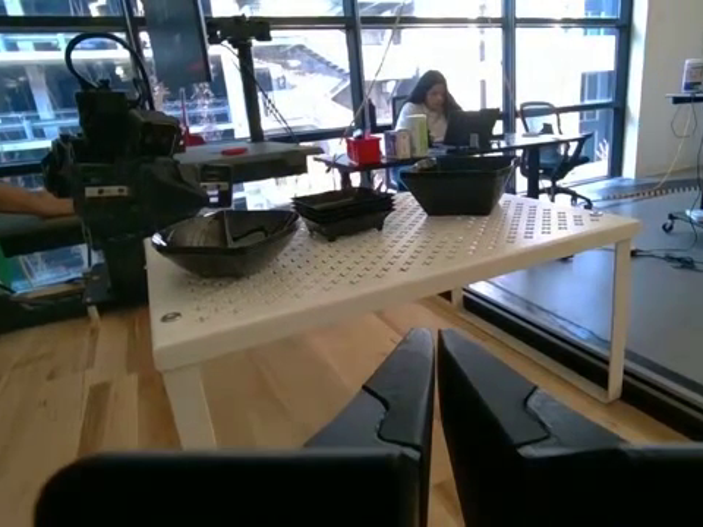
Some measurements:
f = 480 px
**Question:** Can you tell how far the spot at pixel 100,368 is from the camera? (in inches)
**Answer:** 21.1 inches

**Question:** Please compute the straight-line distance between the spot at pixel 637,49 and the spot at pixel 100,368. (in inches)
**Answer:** 198.1 inches

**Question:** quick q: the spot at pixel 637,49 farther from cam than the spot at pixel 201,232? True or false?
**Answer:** True

